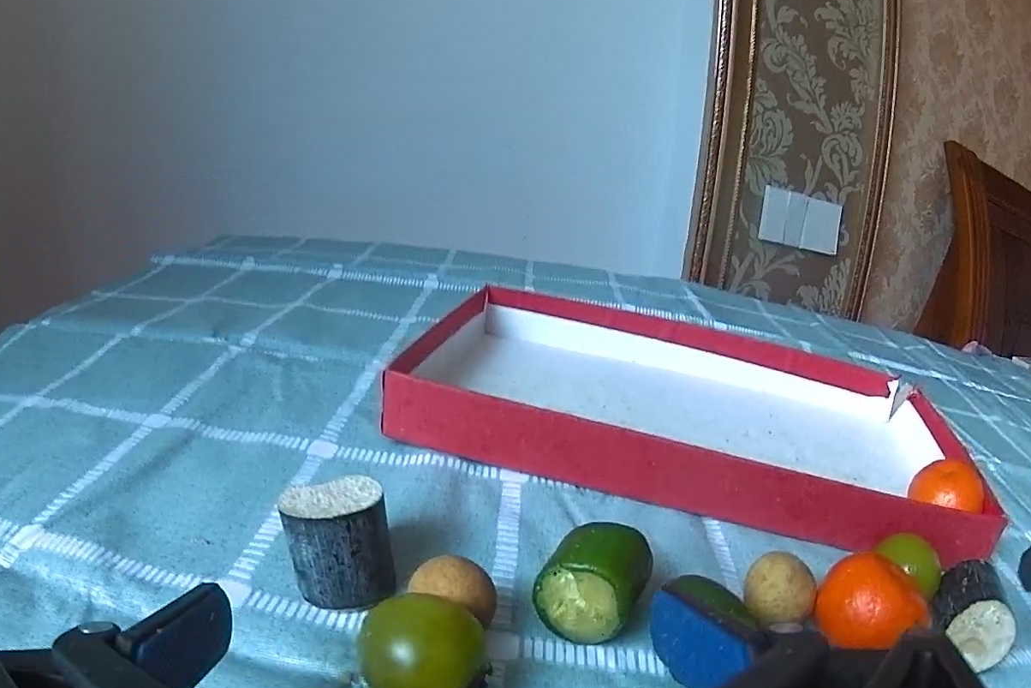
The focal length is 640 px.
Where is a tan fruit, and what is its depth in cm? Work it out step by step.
Position in the image: (453, 577)
Opposite edges: (420, 567), (496, 602)
Size in the image = √((496 − 420)² + (602 − 567)²) = 84 px
Real size ≈ 2.6 cm
Depth = focal length × real size ÷ size in the image = 640 × 2.6 ÷ 84 = 19.8 cm
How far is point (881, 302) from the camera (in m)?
1.040
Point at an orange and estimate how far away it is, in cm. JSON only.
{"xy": [867, 604], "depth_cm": 17.2}
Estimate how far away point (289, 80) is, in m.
0.790
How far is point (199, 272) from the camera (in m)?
0.571
